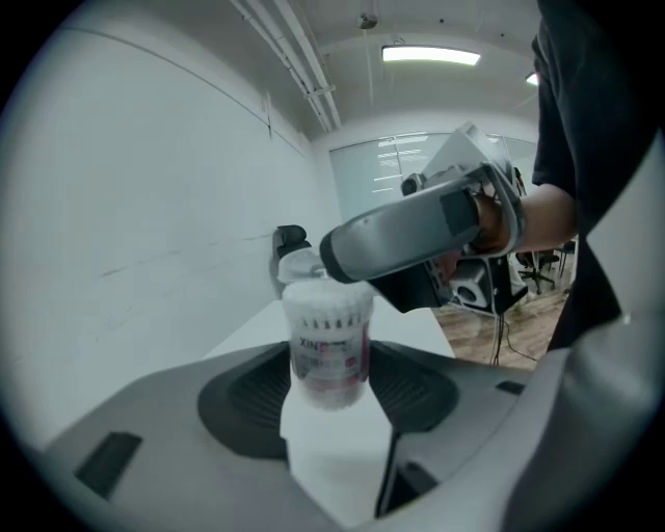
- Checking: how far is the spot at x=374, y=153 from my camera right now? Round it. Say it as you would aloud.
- seven feet
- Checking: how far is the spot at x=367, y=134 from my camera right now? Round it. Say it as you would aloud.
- seven feet
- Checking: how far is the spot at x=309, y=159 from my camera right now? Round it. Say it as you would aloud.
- seven feet
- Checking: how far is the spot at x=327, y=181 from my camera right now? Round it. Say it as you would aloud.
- eight feet
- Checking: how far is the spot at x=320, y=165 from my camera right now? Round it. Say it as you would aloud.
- eight feet
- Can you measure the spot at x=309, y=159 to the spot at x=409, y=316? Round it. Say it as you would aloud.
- nine feet
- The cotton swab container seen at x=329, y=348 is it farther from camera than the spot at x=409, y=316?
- no
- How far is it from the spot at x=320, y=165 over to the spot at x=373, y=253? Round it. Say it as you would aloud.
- ten feet
